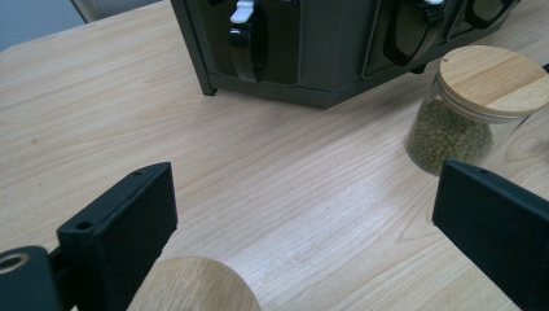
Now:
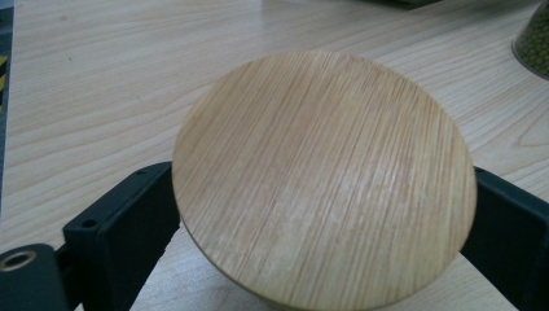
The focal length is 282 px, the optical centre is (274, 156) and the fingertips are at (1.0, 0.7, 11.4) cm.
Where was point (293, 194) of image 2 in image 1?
out of view
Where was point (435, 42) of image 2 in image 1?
[344, 141]
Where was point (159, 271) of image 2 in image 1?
out of view
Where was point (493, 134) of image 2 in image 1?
[382, 230]
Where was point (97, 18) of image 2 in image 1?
[63, 139]
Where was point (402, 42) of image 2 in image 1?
[317, 143]
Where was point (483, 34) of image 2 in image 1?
[384, 129]
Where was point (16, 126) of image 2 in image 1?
out of view
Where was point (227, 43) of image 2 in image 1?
[172, 157]
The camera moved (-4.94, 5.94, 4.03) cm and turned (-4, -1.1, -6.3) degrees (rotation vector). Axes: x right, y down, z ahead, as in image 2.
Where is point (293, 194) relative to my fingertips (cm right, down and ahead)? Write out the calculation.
Match in image 1: out of view, so can't triangulate
Estimated depth ≈ 6.7 cm
Right of the camera = (x - centre x) * depth / focal length = (293 - 274) * 6.7 / 282 = 0.5 cm
Down from the camera = (y - centre y) * depth / focal length = (194 - 156) * 6.7 / 282 = 0.9 cm
From the fingertips = (right, down, depth) - fingertips = (0.5, 0.9, 6.7) - (1.0, 0.7, 11.4) = (-0.5, 0.2, -4.7) cm
If I closed now, would that point be between the fingertips? maybe
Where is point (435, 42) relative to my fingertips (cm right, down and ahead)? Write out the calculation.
Match in image 1: (344, 141)
Lens distortion: small
Corrected for the turn = (344, 141) rotated by (4, 1.1, 6.3) degrees = (352, 129)
Shift in y = 129 - 42 = 87 px
Pixels from centre = 129 - 156 = -27 px
Depth = (focal length * move down - pixels from centre * move ahead) / shift = (282 * 5.94 - (-27) * 4.03) / 87 = (1675.08 - (-108.81)) / 87 = 1783.89 / 87 = 20.5 cm
Right of the camera ≈ 11.8 cm
Down from the camera ≈ -8.4 cm
From the fingertips = (right, down, depth) - fingertips = (11.8, -8.4, 20.5) - (1.0, 0.7, 11.4) = (10.8, -9.1, 9.1) cm
If I closed now, would that point be between the fingertips? no
